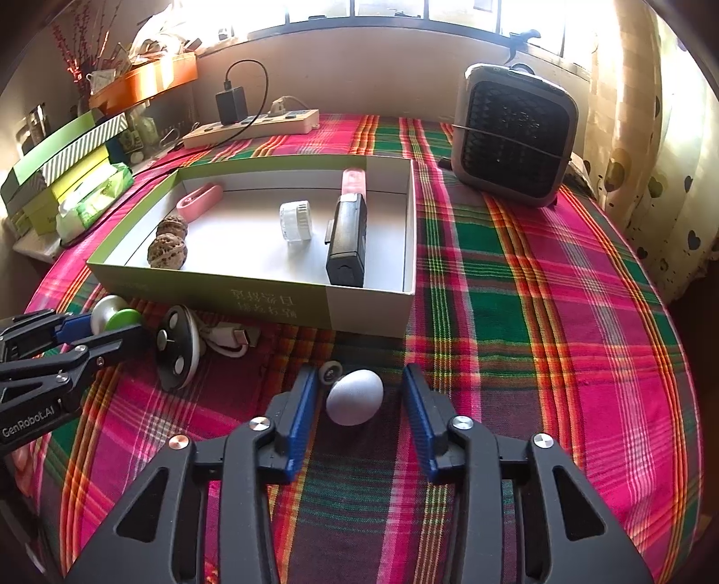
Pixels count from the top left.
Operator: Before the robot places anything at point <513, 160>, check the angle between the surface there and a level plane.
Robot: 85°
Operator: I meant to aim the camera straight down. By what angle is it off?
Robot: 41°
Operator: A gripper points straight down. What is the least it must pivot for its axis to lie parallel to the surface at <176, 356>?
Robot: 61°
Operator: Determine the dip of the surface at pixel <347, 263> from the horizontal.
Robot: 83°
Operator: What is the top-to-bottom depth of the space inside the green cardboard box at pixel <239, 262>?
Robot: 1.3 inches
